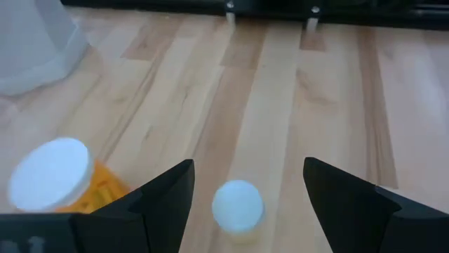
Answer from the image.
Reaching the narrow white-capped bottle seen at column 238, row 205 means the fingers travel 4 mm to the left, 21 mm down and 0 mm back.
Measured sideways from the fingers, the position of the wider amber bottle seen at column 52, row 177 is 112 mm to the left.
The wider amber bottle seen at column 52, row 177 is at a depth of 132 mm.
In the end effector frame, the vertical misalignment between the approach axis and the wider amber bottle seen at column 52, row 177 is 16 mm down.
